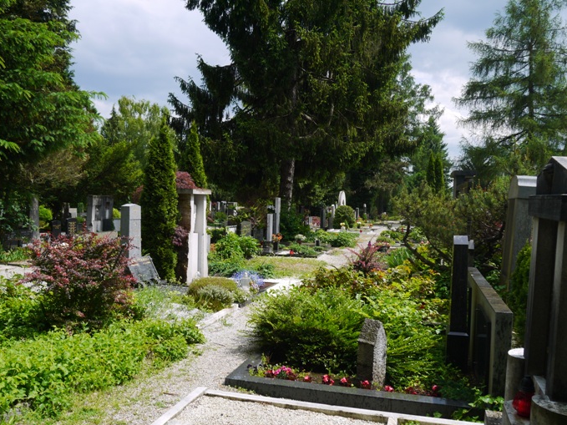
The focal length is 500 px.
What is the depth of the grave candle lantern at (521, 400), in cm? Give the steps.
Endpoints: (527, 376), (519, 416)
Physical size ≈ 24.9 cm
Apparent size = √((527 − 519)² + (416 − 376)²) = 41 px
Distance from the camera = focal length × physical size ÷ apparent size = 500 × 24.9 ÷ 41 = 303.7 cm
